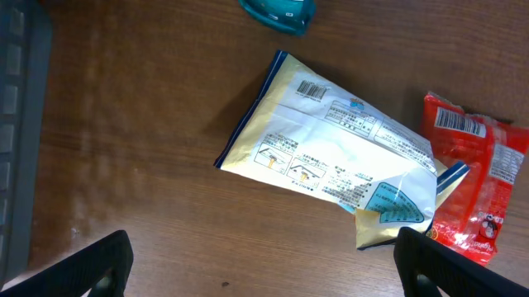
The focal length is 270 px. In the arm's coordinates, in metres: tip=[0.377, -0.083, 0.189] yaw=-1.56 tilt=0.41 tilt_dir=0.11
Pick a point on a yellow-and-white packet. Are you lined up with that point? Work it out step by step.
Yellow-and-white packet: at (331, 157)
Going straight down, the gripper lands at: (271, 178)
Error right in the picture ≈ 0.054 m
Error up in the picture ≈ 0.020 m
Picture right, in the arm's axes = (cos(yaw), sin(yaw)) = (cos(-1.56), sin(-1.56)) = (0.011, -1.000)
Picture up, in the arm's axes = (-sin(yaw), cos(yaw)) = (1.000, 0.011)
Move = error right · picture right + error up · picture up = 0.054 · (0.011, -1.000) + 0.020 · (1.000, 0.011) = (0.021, -0.054) m
Target = tip + move = (0.377, -0.083) + (0.021, -0.054) = (0.398, -0.137) m
Length of the move = √(0.021² + (-0.054)²) = 0.058 m
Lined up (within 0.02 m)? 0.058 ≥ 0.02, so no
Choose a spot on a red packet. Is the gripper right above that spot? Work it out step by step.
Red packet: at (471, 181)
Going straight down, the gripper lands at: (271, 178)
Error right in the picture ≈ 0.186 m
Error up in the picture ≈ -0.001 m
Picture right, in the arm's axes = (cos(yaw), sin(yaw)) = (cos(-1.56), sin(-1.56)) = (0.011, -1.000)
Picture up, in the arm's axes = (-sin(yaw), cos(yaw)) = (1.000, 0.011)
Move = error right · picture right + error up · picture up = 0.186 · (0.011, -1.000) + (-0.001) · (1.000, 0.011) = (0.001, -0.186) m
Target = tip + move = (0.377, -0.083) + (0.001, -0.186) = (0.378, -0.269) m
Length of the move = √(0.001² + (-0.186)²) = 0.186 m
Lined up (within 0.02 m)? 0.186 ≥ 0.02, so no
